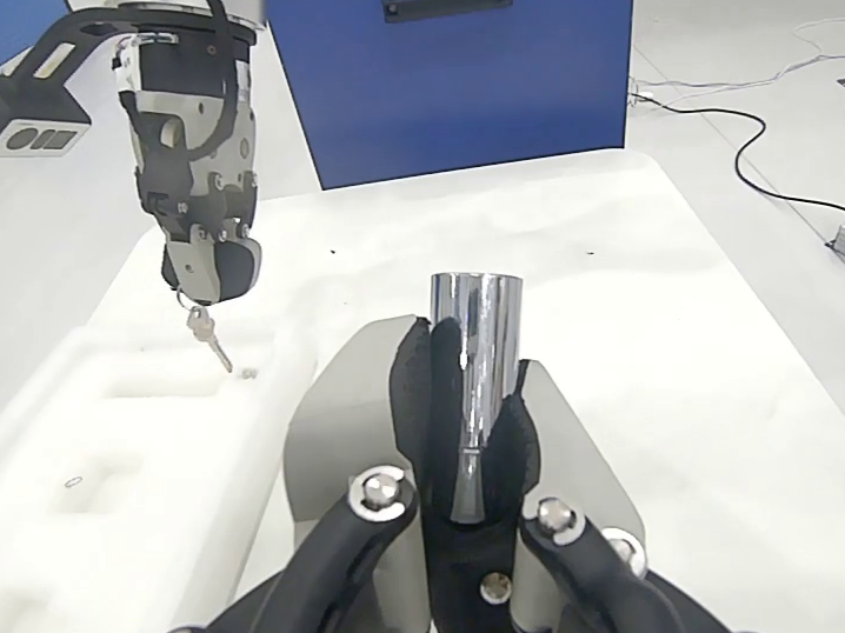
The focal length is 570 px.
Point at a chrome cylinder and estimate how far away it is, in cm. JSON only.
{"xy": [474, 310], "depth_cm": 11.3}
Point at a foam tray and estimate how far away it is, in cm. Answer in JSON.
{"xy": [98, 520], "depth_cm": 32.2}
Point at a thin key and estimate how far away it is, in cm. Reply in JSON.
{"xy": [203, 326], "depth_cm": 35.3}
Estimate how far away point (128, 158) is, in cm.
244.8
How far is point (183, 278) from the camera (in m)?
0.32
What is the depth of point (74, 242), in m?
1.95
